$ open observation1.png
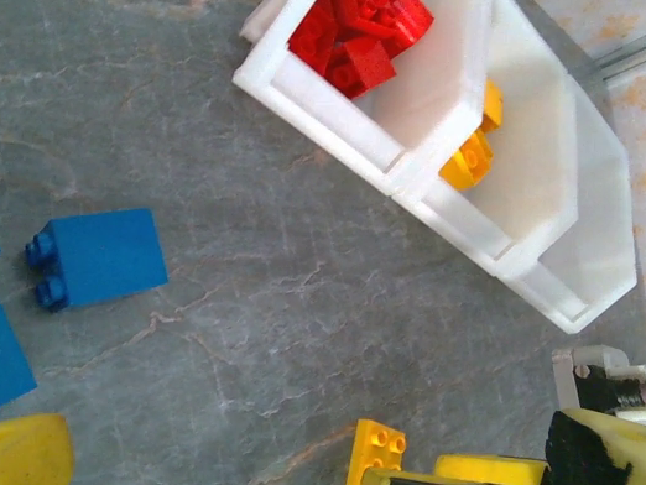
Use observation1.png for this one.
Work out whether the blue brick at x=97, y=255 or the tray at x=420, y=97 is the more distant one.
The tray
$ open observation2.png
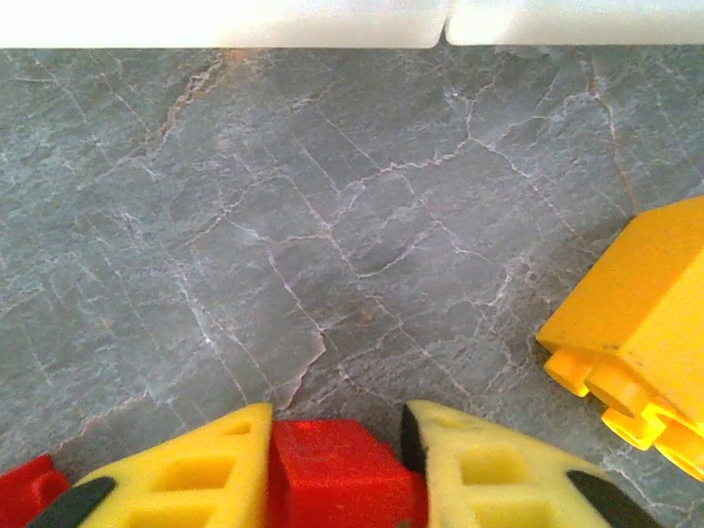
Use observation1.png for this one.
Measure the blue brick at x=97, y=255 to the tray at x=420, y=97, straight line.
22.4 cm
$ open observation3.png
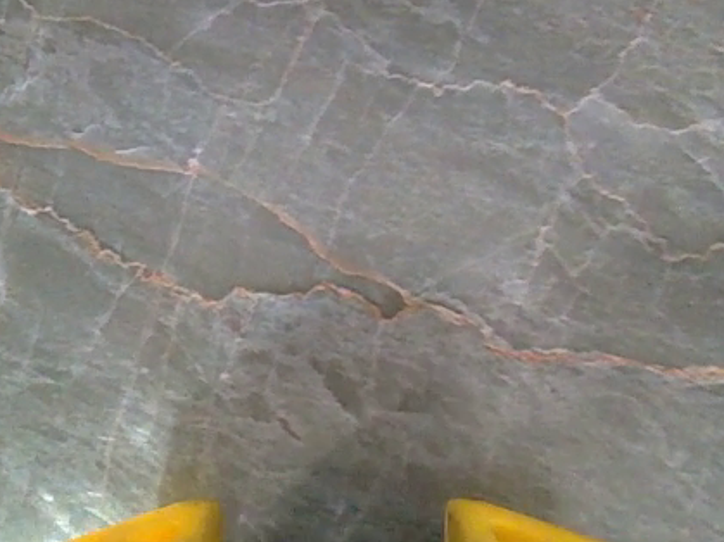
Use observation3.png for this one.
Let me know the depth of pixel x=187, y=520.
8.2 cm
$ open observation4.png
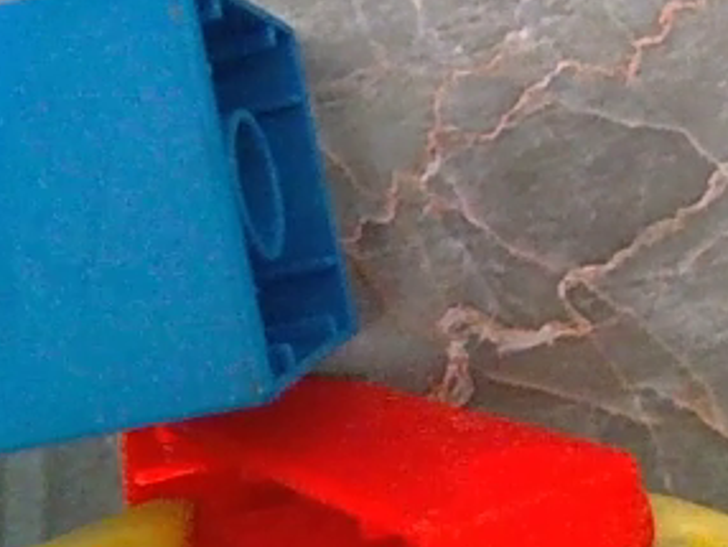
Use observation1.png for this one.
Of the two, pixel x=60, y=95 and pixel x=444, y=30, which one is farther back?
Pixel x=444, y=30
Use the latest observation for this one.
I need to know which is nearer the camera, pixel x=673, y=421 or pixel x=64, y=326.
Pixel x=64, y=326
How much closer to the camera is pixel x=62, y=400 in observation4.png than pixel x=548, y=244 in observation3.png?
2.7 cm
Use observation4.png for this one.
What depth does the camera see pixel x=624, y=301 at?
9.6 cm
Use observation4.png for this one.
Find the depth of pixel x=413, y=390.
10.0 cm
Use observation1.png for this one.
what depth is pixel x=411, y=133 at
30.4 cm
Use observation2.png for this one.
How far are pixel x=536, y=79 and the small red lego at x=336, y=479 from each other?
9.7 cm
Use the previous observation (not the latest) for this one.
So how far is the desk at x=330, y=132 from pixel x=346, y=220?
1.3 cm
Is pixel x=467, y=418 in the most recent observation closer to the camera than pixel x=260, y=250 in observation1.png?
Yep
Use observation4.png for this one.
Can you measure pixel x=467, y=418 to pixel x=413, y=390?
1.4 cm
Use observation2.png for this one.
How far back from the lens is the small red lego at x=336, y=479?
6.7 cm
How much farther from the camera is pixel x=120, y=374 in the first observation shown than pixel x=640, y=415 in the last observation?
10.5 cm
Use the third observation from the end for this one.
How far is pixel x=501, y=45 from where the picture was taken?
10.3 cm
